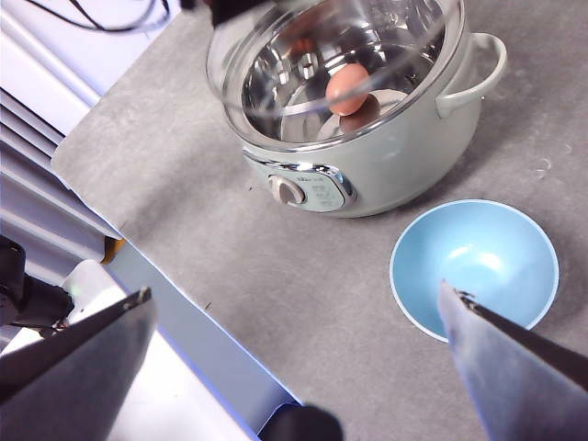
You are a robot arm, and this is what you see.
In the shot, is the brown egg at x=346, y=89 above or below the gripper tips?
In the shot, the brown egg at x=346, y=89 is above the gripper tips.
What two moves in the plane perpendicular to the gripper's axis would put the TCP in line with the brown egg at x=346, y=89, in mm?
The in-plane displacement from the gripper axis to the brown egg at x=346, y=89 amounts to 47 millimetres to the right and 43 millimetres up.
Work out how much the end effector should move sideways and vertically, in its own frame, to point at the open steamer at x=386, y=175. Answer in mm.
Go 76 millimetres to the right and 24 millimetres down.
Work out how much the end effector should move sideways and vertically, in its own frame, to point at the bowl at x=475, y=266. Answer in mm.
In gripper coordinates, pointing the fingers straight at the bowl at x=475, y=266 calls for a shift of 152 millimetres to the right and 98 millimetres down.
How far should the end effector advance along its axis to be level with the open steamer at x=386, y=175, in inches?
About 9.5 inches along the axis.
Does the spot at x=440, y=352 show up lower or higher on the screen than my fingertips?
In the frame, the spot at x=440, y=352 appears lower than the fingertips.
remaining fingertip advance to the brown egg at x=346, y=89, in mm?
Roughly 322 millimetres.
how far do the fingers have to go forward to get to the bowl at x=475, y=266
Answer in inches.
The bowl at x=475, y=266: 8.2 inches.
